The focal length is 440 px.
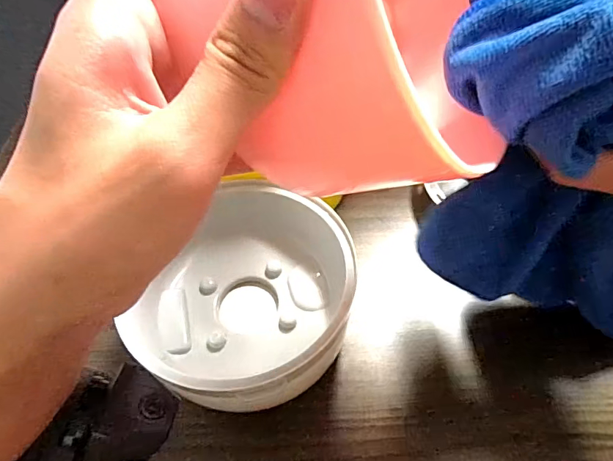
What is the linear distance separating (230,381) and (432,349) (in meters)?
0.17

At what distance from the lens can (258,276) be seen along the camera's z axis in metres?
0.36

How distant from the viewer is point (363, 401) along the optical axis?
0.33 meters

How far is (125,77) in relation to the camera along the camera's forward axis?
4.81 inches

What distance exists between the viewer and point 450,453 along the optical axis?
0.31m

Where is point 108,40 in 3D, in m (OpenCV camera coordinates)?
(-0.053, -0.051, 0.118)

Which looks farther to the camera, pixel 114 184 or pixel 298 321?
pixel 298 321

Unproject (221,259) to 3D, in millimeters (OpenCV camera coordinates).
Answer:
(-70, 24, 364)

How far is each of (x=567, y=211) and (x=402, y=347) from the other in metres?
0.16

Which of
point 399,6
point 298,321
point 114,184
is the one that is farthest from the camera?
point 298,321

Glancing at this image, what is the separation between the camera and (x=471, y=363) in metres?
0.35

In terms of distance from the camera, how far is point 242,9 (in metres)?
0.11

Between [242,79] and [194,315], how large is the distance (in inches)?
10.34

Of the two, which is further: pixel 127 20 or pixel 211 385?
pixel 211 385

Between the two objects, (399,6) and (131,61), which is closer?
(131,61)

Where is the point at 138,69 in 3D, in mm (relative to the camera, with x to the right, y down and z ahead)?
(-47, -45, 124)

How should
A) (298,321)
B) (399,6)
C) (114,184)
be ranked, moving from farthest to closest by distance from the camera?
(298,321)
(399,6)
(114,184)

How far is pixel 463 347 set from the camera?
356mm

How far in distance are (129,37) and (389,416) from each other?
300 millimetres

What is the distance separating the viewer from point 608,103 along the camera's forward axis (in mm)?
167

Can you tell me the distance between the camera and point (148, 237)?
0.12 metres

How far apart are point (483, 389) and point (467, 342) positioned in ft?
0.12
